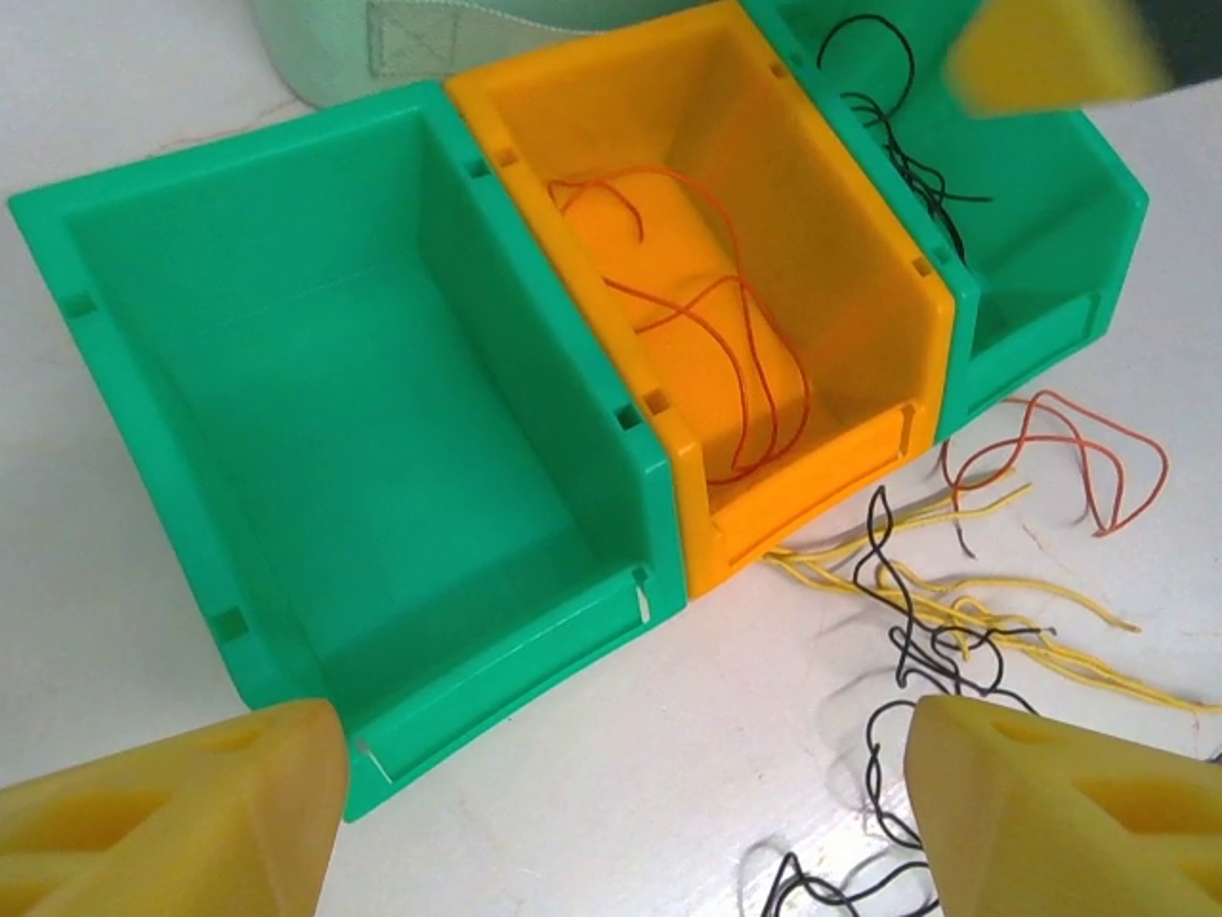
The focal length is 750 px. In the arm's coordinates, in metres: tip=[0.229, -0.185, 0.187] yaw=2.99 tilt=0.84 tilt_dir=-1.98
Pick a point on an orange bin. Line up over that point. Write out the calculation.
Orange bin: at (669, 163)
Spot straight below the gripper: (483, 738)
Offset right in the image ~ 0.068 m
Offset up in the image ~ 0.238 m
Image right, in the arm's axes = (cos(yaw), sin(yaw)) = (cos(2.99), sin(2.99)) = (-0.989, 0.151)
Image up, in the arm's axes = (-sin(yaw), cos(yaw)) = (-0.151, -0.989)
Move = offset right * image right + offset up * image up = 0.068 * (-0.989, 0.151) + 0.238 * (-0.151, -0.989) = (-0.103, -0.225) m
Goal = tip + move = (0.229, -0.185) + (-0.103, -0.225) = (0.126, -0.410) m
Length of the move = sqrt((-0.103)**2 + (-0.225)**2) = 0.247 m
Lined up already (within 0.02 m)? 0.247 >= 0.02, so no
